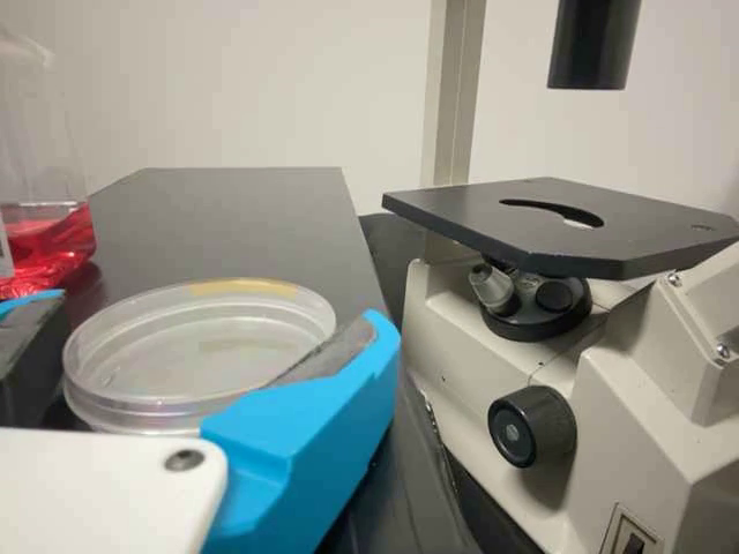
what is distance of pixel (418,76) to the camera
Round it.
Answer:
106 cm
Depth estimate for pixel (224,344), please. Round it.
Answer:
20 cm
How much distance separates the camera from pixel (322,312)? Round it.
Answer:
20 cm
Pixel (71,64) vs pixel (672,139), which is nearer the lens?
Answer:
Pixel (672,139)
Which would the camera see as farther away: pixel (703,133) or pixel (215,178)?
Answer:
Pixel (703,133)
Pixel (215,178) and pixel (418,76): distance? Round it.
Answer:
64 cm
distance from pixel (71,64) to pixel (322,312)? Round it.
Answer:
106 cm
